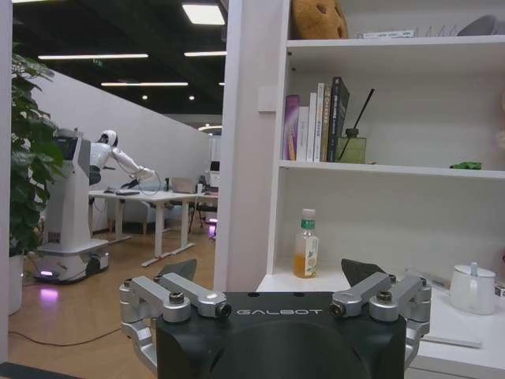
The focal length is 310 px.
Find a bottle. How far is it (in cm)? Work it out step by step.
Pixel: (308, 242)
Edge pixels: (304, 277), (309, 209)
Apparent size = √((309 - 304)² + (277 - 209)²) = 68 px
Actual size ≈ 20.1 cm
Distance = focal length × actual size / apparent size = 310 × 20.1 / 68 = 91.6 cm
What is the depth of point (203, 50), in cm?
607.9
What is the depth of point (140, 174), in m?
3.262
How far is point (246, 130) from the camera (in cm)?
118.1
